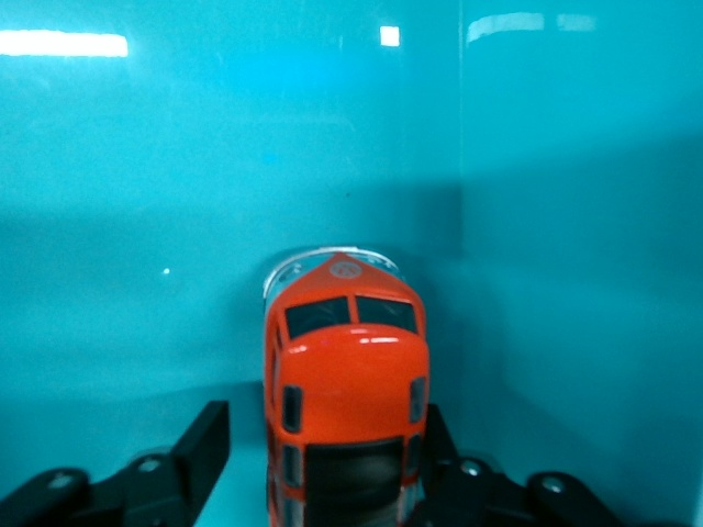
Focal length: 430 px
Is point (584, 379) located more distant from the camera compared to point (230, 246)?
1) Yes 2) No
2
Is point (599, 505) located more distant from the camera compared to point (353, 81)?
1) No 2) Yes
1
Is point (320, 40) located more distant from the camera compared to point (580, 194)?
1) No 2) Yes
2
How far into the scene is point (43, 109), counting from the camera?
1) 0.29 m 2) 0.44 m 3) 0.20 m 4) 0.13 m
4
